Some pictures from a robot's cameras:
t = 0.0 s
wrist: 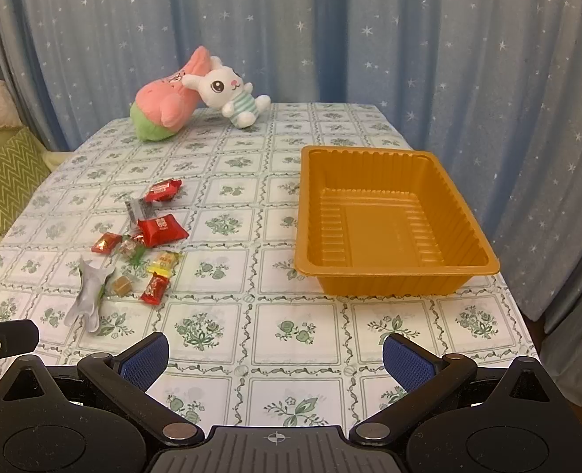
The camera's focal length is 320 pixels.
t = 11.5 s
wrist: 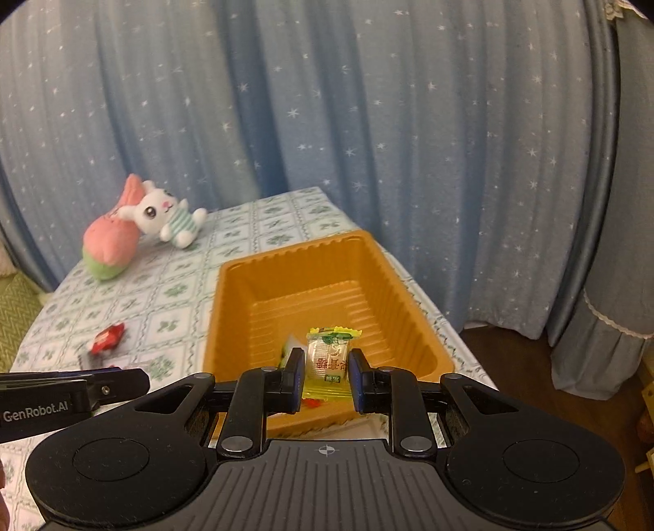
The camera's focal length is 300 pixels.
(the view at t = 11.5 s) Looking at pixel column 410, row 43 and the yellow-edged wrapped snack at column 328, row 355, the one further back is pixel column 410, row 43.
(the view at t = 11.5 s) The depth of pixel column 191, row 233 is 616 mm.
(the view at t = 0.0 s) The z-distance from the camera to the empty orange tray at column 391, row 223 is 458 mm.
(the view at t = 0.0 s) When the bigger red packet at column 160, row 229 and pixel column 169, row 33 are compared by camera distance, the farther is pixel column 169, row 33.
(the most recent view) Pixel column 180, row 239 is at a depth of 610 mm.
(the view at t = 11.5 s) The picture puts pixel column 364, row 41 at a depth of 622 mm.
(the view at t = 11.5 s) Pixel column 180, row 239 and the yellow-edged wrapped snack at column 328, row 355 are 583 mm apart.
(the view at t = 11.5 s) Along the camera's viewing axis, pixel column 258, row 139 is 790 mm out.
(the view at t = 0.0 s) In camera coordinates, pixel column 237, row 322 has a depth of 333 mm.
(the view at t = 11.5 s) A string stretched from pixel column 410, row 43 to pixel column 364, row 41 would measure 122 mm.
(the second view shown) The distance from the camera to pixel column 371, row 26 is 588 mm.
